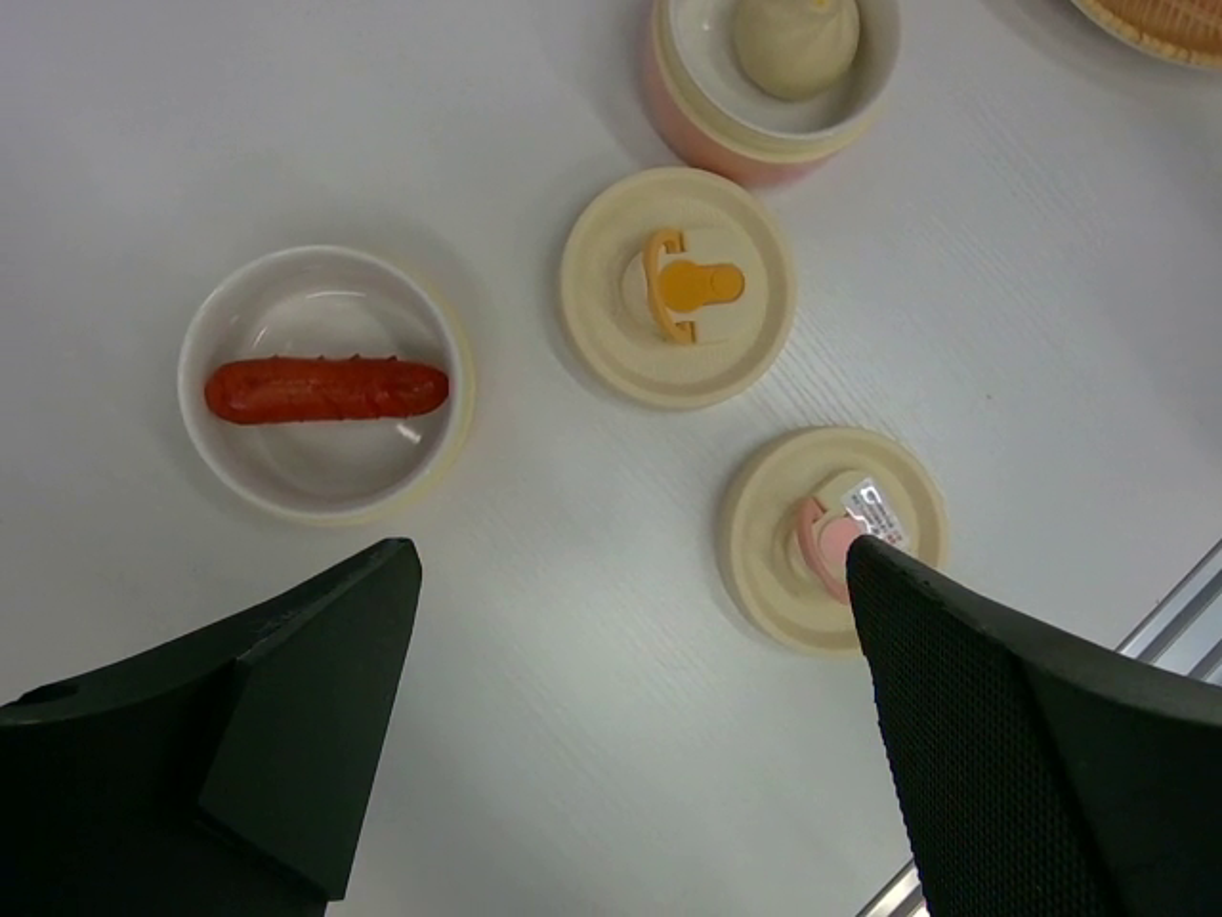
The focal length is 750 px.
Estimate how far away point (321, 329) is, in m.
0.34
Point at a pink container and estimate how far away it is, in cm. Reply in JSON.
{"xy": [697, 134], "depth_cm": 33.8}
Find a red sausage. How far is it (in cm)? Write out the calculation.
Position in the image: (327, 388)
Edge pixels: (326, 359), (328, 420)
Span in the image = √((328 − 326)² + (420 − 359)²) = 61 px
True span ≈ 2.5 cm
Depth = focal length × true span ÷ span in the image = 750 × 2.5 ÷ 61 = 30.7 cm
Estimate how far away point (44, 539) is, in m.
0.33
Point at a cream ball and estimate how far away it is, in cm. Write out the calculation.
Position in the image: (793, 39)
Edge pixels: (732, 51), (856, 51)
Span in the image = 856 − 732 = 124 px
True span ≈ 5.7 cm
Depth = focal length × true span ÷ span in the image = 750 × 5.7 ÷ 124 = 34.5 cm
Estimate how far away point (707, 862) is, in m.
0.38
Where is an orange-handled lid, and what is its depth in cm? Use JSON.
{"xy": [678, 287], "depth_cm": 35.2}
